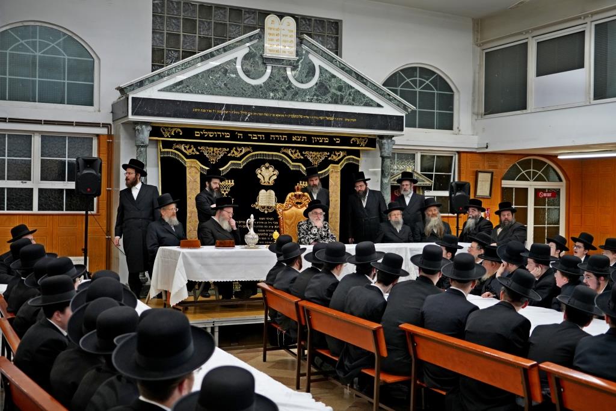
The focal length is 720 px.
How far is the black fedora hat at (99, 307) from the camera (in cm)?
365.0
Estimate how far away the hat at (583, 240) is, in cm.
890.0
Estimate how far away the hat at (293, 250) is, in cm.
745.0
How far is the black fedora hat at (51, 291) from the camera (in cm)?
420.0
